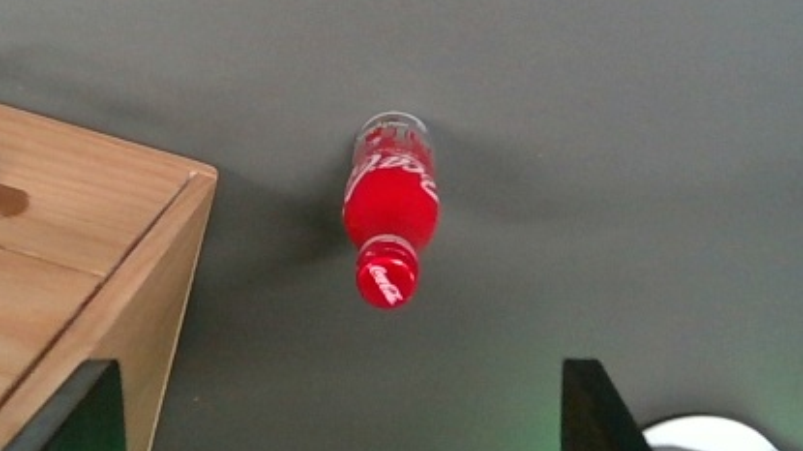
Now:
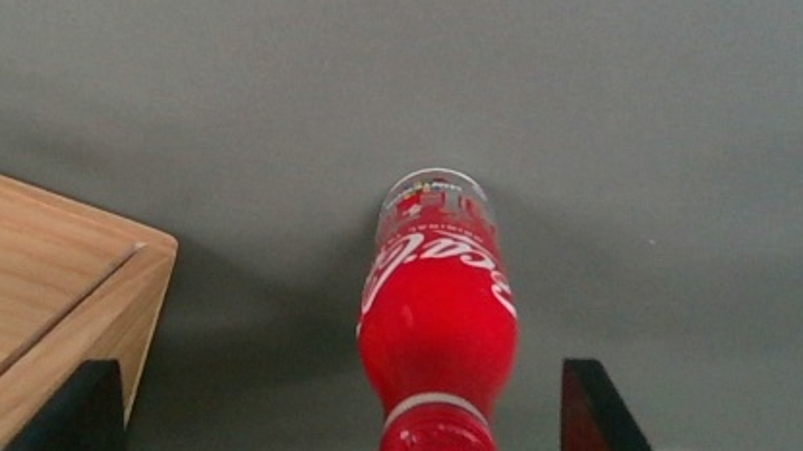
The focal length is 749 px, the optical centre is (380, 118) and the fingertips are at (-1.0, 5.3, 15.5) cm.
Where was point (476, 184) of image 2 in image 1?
[419, 121]
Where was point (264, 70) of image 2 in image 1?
[271, 51]
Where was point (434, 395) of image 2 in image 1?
[386, 236]
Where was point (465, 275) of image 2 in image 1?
[405, 176]
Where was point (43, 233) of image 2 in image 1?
[131, 167]
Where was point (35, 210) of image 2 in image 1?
[121, 152]
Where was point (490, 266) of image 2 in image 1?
[421, 171]
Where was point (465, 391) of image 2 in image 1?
[404, 235]
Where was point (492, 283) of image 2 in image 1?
[422, 180]
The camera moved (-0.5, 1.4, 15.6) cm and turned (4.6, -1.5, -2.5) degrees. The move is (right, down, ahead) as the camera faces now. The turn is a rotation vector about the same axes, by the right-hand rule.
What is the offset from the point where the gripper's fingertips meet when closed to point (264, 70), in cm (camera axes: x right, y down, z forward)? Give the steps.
In image 1: (271, 51)
Lens distortion: small
Without the rotation = (271, 51) rotated by (-4.6, 1.5, 2.5) degrees = (293, 107)
Shift in y = 107 − 70 = 37 px
Pixels from centre = 107 − 118 = -11 px
Depth = (focal length × move down − pixels from centre × move ahead) / shift = (749 × 1.4 − (-11) × 15.6) / 37 = (1048.6 − (-171.6)) / 37 = 1220.2 / 37 = 33.0 cm
Right of the camera = (x − centre x) × depth / focal length = (264 − 380) × 33.0 / 749 = -5.1 cm
Down from the camera = (y − centre y) × depth / focal length = (70 − 118) × 33.0 / 749 = -2.1 cm
From the fingertips = (right, down, depth) − fingertips = (-5.1, -2.1, 33.0) − (-1.0, 5.3, 15.5) = (-4.1, -7.4, 17.5) cm
Would the fingertips close on that exact spot? no
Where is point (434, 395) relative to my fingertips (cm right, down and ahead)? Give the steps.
In image 1: (386, 236)
Lens distortion: small
Without the rotation = (386, 236) rotated by (-4.6, 1.5, 2.5) degrees = (399, 299)
Shift in y = 299 − 395 = -96 px
Pixels from centre = 299 − 118 = 181 px
Depth = (focal length × move down − pixels from centre × move ahead) / shift = (749 × 1.4 − 181 × 15.6) / (-96) = (1048.6 − 2823.6) / (-96) = -1775 / (-96) = 18.5 cm
Right of the camera = (x − centre x) × depth / focal length = (434 − 380) × 18.5 / 749 = 1.3 cm
Down from the camera = (y − centre y) × depth / focal length = (395 − 118) × 18.5 / 749 = 6.8 cm
From the fingertips = (right, down, depth) − fingertips = (1.3, 6.8, 18.5) − (-1.0, 5.3, 15.5) = (2.3, 1.5, 3.0) cm
Would the fingertips close on that exact spot? no
